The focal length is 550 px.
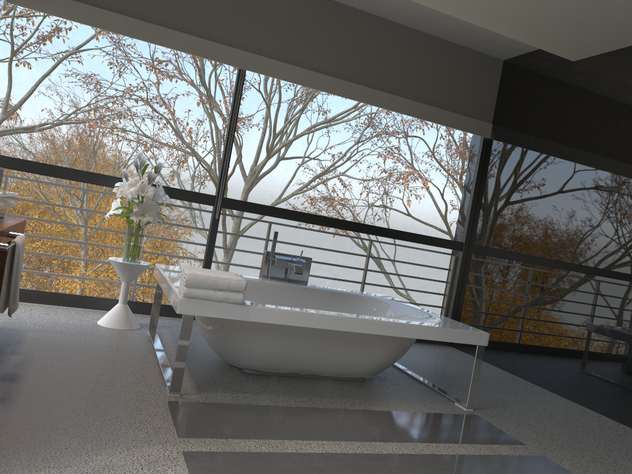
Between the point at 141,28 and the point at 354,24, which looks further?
the point at 354,24

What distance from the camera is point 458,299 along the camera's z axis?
223 inches

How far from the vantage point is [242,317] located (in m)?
2.87

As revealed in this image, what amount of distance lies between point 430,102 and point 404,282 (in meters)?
2.73

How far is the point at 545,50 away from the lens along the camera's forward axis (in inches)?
201

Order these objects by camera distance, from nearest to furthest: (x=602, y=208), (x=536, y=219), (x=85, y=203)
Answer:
(x=602, y=208) < (x=536, y=219) < (x=85, y=203)

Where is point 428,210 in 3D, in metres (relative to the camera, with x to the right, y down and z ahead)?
(1.54, -0.29, 7.50)

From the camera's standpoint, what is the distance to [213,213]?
4671mm

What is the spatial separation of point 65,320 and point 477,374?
2856mm

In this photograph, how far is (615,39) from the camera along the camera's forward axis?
13.7 ft

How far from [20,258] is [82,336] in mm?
1238

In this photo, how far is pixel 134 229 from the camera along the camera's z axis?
3.97m

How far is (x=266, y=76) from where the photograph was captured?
18.4m

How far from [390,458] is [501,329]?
114 inches

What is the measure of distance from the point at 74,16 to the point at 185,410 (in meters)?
3.16

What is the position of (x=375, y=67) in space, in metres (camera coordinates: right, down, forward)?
(0.56, -1.53, 5.11)

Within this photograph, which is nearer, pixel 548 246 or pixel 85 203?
pixel 548 246

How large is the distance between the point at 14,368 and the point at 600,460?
10.3ft

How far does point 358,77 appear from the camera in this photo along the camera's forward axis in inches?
199

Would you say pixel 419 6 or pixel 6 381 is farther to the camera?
pixel 419 6

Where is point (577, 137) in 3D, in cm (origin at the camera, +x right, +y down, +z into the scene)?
(218, -78, 457)

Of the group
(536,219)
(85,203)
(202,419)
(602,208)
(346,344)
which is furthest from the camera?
(85,203)

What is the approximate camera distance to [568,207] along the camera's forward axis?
4.54m
